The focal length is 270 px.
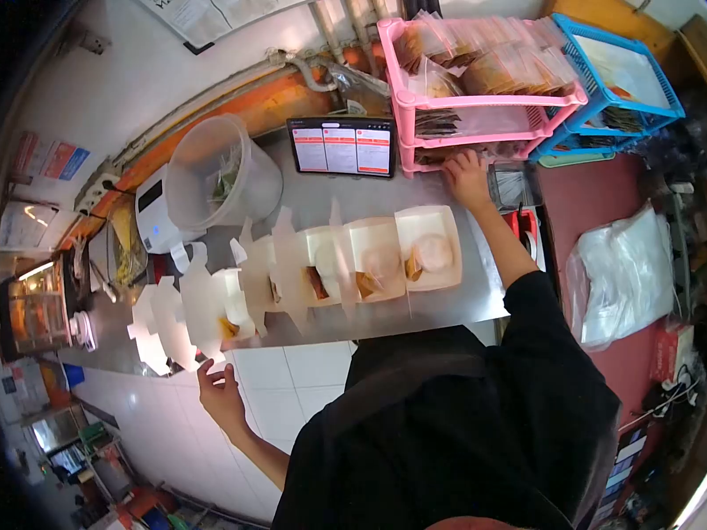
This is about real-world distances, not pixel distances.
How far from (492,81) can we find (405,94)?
0.438 ft

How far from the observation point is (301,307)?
632mm

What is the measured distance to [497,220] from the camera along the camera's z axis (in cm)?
43.7

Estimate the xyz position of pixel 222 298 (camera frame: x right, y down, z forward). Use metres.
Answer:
(-0.372, 0.091, 0.703)

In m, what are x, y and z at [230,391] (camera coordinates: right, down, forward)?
(-0.200, 0.195, 0.364)

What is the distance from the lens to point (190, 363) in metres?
0.66

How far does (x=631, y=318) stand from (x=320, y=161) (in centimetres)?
91.7

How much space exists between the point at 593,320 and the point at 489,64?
2.059ft

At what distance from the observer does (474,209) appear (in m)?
0.46

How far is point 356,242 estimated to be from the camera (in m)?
0.68

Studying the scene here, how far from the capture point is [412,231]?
597 mm

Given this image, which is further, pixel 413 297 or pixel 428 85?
pixel 413 297

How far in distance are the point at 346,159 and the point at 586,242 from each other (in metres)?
0.62

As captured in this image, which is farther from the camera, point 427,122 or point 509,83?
point 427,122

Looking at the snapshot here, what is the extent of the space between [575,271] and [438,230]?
1.193 ft

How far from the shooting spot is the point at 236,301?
2.394 feet

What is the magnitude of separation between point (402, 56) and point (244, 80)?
33.6 centimetres

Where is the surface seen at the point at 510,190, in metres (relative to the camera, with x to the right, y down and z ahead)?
(0.378, -0.189, 0.566)

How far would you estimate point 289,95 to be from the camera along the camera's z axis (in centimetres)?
56.3

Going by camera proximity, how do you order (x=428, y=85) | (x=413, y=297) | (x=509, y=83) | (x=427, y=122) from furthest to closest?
1. (x=413, y=297)
2. (x=427, y=122)
3. (x=428, y=85)
4. (x=509, y=83)

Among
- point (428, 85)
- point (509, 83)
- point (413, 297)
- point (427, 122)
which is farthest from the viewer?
point (413, 297)

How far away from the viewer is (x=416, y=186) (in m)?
0.62
